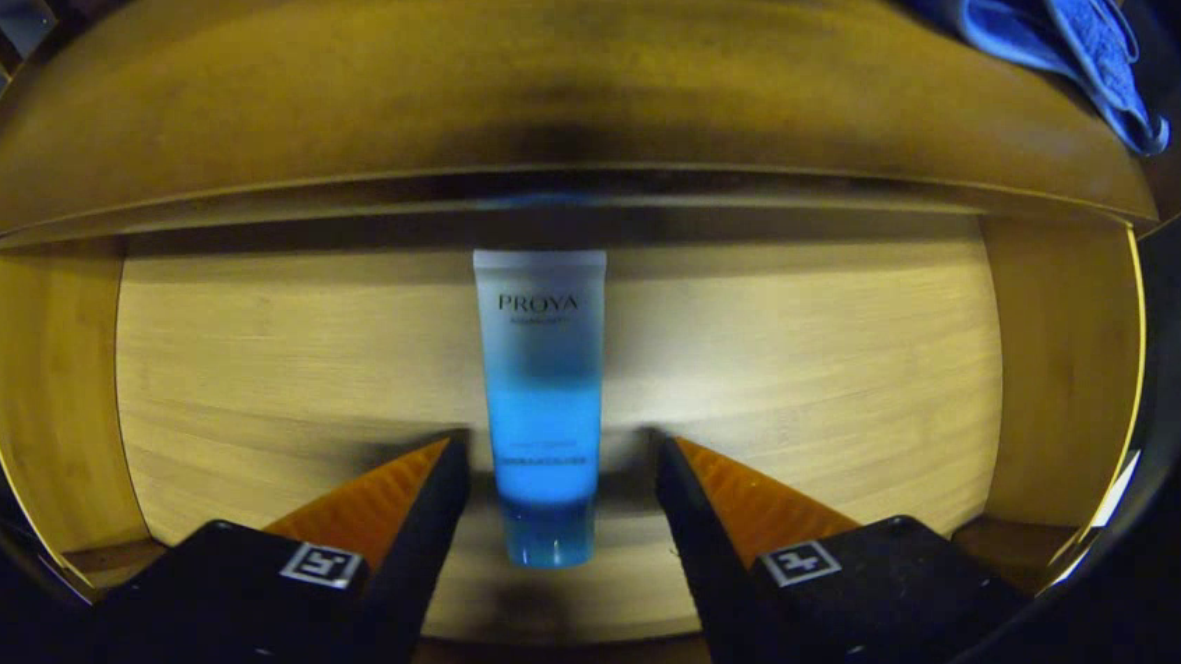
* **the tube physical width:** 35 mm
